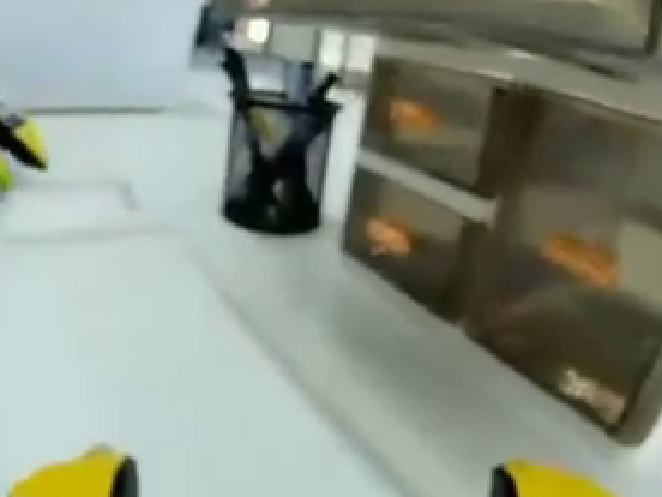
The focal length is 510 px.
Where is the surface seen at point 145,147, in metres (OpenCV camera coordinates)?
(-0.221, -0.119, 0.569)

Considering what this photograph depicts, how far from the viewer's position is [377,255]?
0.310 meters

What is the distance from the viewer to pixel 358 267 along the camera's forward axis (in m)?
0.325

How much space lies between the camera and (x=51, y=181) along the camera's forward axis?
1.334ft

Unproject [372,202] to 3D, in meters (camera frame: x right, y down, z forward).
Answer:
(0.026, -0.028, 0.309)

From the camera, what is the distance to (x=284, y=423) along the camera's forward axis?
0.625 feet

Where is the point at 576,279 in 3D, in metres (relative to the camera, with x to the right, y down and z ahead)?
(0.106, 0.014, 0.201)

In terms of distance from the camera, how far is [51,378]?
184mm

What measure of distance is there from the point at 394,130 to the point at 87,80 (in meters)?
0.633

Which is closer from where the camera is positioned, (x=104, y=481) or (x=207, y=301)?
(x=104, y=481)

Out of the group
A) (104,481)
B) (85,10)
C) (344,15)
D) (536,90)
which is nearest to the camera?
(104,481)

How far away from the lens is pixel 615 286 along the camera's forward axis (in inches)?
7.35

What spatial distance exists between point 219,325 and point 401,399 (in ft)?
0.318

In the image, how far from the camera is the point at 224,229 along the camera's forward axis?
367 millimetres

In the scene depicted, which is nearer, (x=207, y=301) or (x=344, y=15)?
(x=344, y=15)

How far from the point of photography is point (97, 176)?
1.456 ft

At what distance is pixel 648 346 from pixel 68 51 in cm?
80.5

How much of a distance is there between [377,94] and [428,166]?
0.061 metres

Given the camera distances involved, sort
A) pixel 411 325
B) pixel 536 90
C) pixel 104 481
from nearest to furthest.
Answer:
pixel 104 481 → pixel 536 90 → pixel 411 325

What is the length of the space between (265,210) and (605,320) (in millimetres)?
252

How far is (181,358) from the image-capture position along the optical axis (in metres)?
0.216

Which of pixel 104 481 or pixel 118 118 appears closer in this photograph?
pixel 104 481

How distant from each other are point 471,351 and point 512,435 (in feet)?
0.198
